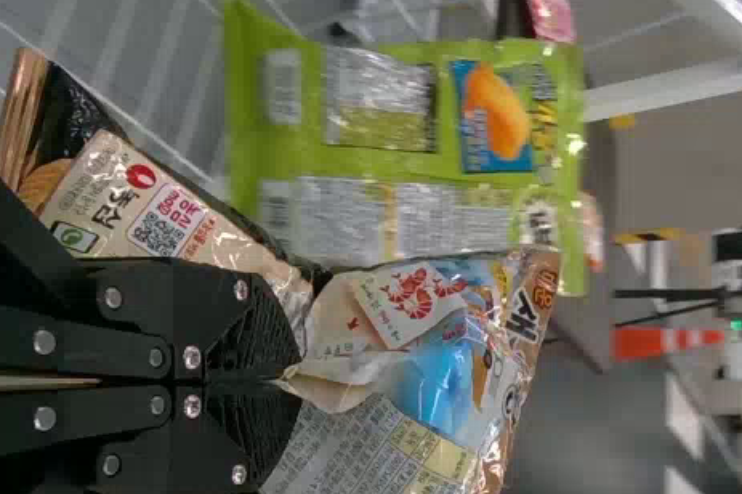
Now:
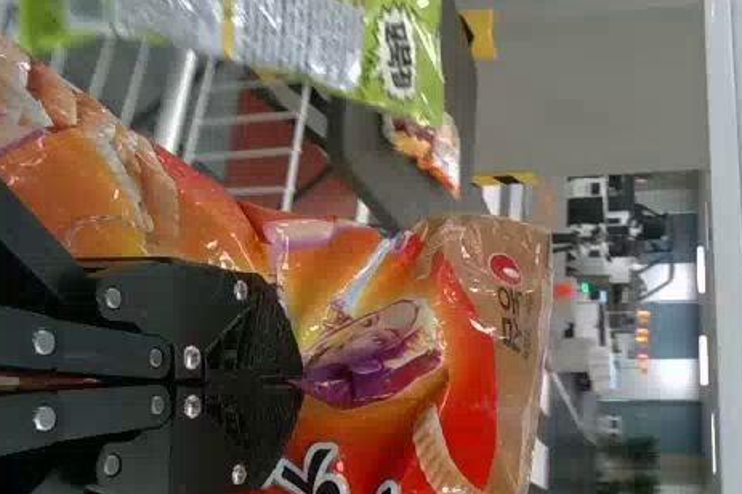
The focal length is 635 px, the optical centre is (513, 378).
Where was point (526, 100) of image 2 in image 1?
[666, 159]
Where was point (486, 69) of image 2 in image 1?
[624, 135]
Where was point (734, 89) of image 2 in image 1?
out of view
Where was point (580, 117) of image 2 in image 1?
[724, 171]
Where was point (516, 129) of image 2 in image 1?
[657, 187]
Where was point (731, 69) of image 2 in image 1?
out of view
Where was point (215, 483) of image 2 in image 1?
on the gripper
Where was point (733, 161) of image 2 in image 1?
out of view
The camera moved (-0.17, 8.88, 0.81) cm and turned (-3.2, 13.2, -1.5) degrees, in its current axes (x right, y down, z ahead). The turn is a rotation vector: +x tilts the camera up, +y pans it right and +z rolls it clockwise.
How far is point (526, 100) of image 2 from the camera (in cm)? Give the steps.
Same point in image 1: (666, 159)
Lens distortion: small
With the camera's turn undone = (666, 159) rotated by (3.2, -13.2, 1.5) degrees = (524, 128)
Parallax in y = 128 - 100 = 28 px
Pixels from centre = 128 - 378 = -250 px
Depth = (focal length * move down - pixels from centre * move ahead) / parallax = (635 * 8.88 - (-250) * 0.81) / 28 = (5638.8 - (-202.5)) / 28 = 5841.3 / 28 = 208.6 cm
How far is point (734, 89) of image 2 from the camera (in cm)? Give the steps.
Same point in image 1: out of view, so can't triangulate
Depth by eye ≈ 34.2 cm
